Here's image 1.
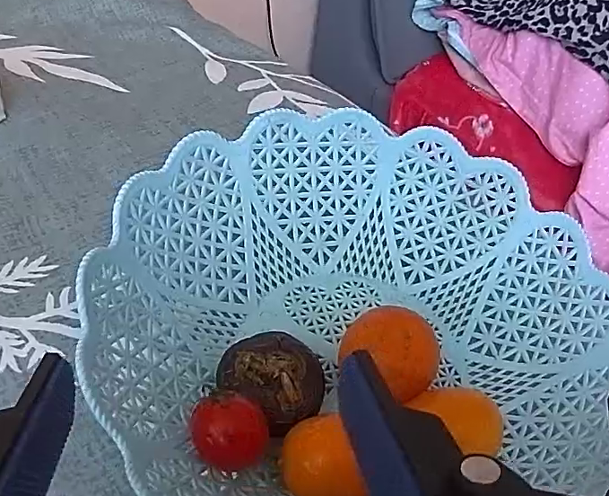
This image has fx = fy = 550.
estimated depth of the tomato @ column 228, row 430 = 170 millimetres.
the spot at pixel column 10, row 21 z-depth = 399 millimetres.
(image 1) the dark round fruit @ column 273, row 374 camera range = 192 millimetres.
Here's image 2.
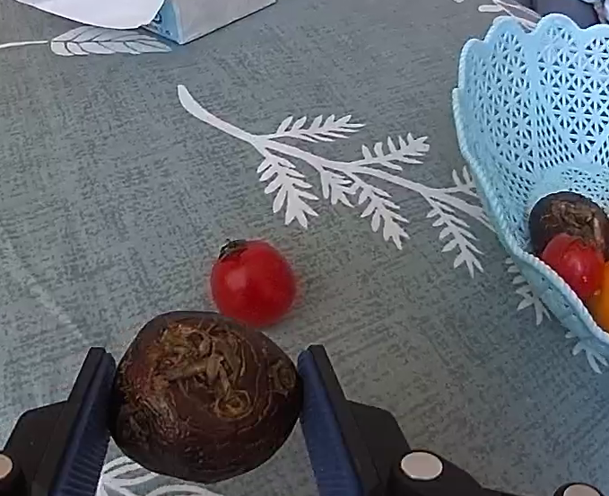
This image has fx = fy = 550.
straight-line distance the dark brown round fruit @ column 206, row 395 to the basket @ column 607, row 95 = 285 millimetres.
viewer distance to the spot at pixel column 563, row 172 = 269 millimetres.
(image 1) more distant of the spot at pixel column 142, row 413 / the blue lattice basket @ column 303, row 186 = The blue lattice basket @ column 303, row 186.
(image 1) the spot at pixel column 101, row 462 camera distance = 181 millimetres.
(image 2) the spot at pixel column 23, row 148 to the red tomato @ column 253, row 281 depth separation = 54 millimetres.
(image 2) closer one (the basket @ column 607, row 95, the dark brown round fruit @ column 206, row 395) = The dark brown round fruit.
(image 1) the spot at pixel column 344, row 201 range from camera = 272 millimetres.
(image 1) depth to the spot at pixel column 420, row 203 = 273 millimetres.
